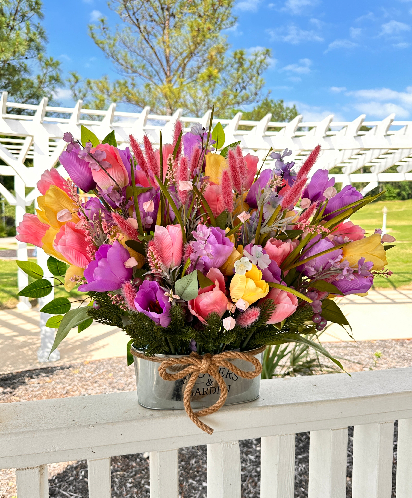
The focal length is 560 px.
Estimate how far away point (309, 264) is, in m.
0.893
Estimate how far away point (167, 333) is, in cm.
85.9
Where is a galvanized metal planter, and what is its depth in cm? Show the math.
Pixel: (200, 390)
Opposite edges: (137, 385), (259, 385)
Span in pixels = 259 - 137 = 122 px
Physical span ~ 21.0 cm
Depth = focal length * physical span / span in pixels = 560 * 21.0 / 122 = 96.4 cm
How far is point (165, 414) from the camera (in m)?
0.982
